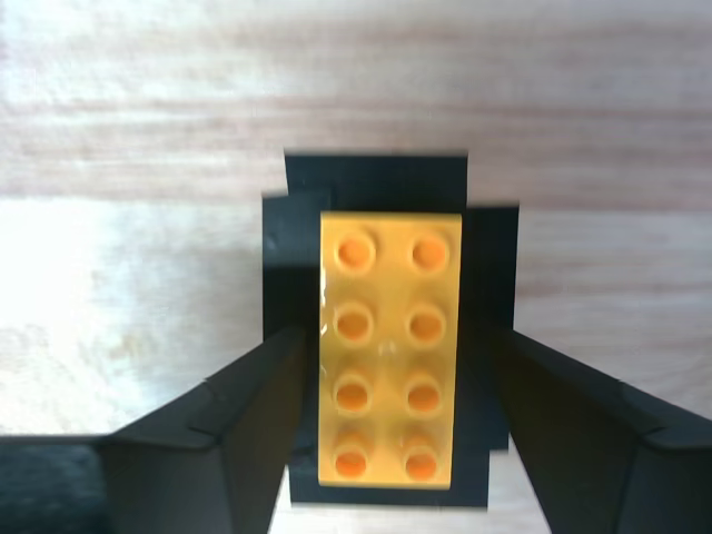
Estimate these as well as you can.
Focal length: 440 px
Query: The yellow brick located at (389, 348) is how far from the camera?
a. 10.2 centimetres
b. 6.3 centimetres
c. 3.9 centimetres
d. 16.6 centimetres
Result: a
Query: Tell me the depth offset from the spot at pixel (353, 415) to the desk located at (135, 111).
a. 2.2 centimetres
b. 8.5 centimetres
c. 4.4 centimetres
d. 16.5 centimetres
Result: a
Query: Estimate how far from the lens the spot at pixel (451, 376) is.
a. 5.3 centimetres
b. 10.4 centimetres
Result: b
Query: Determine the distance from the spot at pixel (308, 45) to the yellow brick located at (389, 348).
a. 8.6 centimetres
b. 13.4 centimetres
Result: a
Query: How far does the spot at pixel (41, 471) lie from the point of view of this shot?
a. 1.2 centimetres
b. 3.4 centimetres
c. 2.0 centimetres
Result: b
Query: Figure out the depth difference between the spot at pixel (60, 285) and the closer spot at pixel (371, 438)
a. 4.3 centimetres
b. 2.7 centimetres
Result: b
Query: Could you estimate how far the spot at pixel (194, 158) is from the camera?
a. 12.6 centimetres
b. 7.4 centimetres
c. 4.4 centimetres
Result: a
